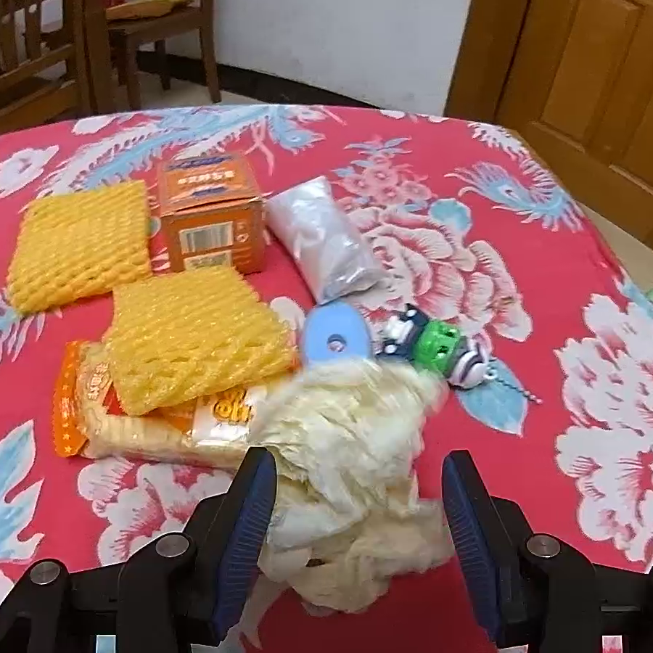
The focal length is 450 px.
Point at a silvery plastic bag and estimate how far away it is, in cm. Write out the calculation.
Location: (330, 252)
Edge pixels: (294, 258), (350, 222)
Apparent size = sqrt((350 - 294)**2 + (258 - 222)**2) = 67 px
Real size ~ 3.0 cm
Depth = focal length * real size / apparent size = 450 * 3.0 / 67 = 20.1 cm
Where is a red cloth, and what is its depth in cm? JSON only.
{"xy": [633, 429], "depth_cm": 18.2}
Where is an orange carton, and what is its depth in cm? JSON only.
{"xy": [210, 196], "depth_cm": 17.2}
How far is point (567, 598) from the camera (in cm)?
6.1
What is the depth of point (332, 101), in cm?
143.0
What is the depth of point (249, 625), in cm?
11.7
